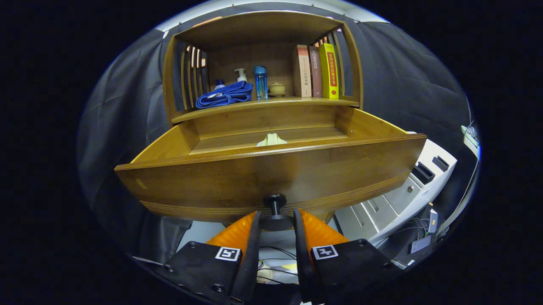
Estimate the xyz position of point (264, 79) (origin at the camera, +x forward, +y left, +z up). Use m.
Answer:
(0.533, 0.047, 0.407)

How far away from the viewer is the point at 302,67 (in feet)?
1.35

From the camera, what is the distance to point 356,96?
32.4cm

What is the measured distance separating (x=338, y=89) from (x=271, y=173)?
0.47 meters

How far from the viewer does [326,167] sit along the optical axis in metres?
0.13

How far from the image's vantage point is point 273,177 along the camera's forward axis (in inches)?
5.10

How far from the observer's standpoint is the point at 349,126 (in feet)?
1.25

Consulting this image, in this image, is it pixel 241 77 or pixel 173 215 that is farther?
pixel 241 77

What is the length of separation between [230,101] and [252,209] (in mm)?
380

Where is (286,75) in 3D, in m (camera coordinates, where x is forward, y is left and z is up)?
(0.566, -0.054, 0.466)

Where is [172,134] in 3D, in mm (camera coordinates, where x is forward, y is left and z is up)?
(283, 265, 71)

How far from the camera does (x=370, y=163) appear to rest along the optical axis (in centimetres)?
13.5

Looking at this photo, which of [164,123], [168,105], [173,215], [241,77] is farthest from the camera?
[164,123]

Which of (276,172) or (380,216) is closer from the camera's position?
(276,172)

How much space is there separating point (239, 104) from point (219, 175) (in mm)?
274

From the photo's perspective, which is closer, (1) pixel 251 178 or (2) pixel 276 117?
(1) pixel 251 178

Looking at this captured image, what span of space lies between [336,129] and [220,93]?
424 mm

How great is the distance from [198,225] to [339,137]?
0.88m

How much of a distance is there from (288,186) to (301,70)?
51.0cm

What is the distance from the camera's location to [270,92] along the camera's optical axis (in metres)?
0.56

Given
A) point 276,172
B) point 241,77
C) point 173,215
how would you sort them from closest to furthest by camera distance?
point 276,172
point 173,215
point 241,77

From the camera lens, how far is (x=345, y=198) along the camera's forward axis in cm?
15.8

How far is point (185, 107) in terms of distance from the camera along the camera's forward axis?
0.38 m
